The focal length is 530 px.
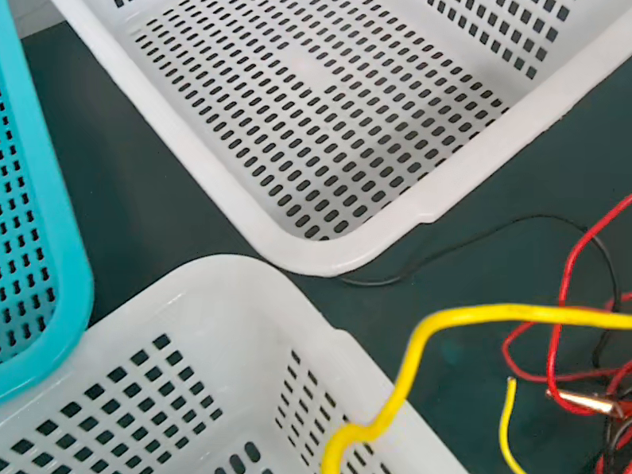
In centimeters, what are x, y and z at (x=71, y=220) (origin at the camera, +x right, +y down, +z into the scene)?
(-10.4, -0.7, 22.2)

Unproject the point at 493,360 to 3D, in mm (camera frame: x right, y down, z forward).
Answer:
(97, 63, 302)

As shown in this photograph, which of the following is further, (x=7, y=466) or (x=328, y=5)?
(x=328, y=5)

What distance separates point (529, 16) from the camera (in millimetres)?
356

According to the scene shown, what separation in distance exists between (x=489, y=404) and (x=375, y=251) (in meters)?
0.126

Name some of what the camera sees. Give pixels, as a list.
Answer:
- yellow cable [532, 315]

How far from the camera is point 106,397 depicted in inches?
8.52

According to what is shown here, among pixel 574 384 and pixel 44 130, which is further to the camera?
pixel 574 384

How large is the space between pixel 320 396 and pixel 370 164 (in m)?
0.185

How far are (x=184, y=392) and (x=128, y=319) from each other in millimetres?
54

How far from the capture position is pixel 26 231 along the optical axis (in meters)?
0.343

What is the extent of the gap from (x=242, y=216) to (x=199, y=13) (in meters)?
0.270

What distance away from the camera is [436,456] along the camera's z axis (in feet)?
0.596

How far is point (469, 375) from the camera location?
29.9cm

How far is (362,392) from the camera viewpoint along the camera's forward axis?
7.55 inches

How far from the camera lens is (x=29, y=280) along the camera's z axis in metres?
0.329

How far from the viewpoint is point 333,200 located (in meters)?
0.345

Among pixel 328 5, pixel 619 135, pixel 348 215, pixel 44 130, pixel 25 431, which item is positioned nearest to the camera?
pixel 25 431
